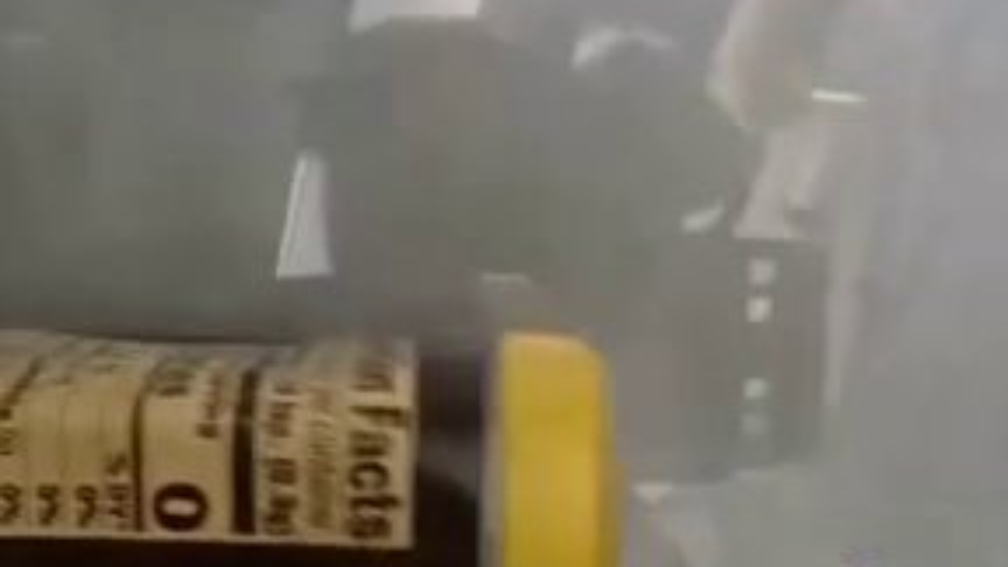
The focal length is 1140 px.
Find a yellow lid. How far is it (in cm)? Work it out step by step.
Pixel: (551, 547)
Endpoints: (492, 557), (618, 560)
Size in pixels = sqrt((618 - 492)^2 + (560 - 557)^2) = 126 px
True size ≈ 1.3 cm
Depth = focal length * true size / size in pixels = 1140 * 1.3 / 126 = 11.8 cm
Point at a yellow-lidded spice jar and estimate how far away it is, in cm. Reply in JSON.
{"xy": [47, 547], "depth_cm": 11.0}
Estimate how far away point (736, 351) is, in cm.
16.7
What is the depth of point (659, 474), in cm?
17.2
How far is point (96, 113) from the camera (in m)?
0.157
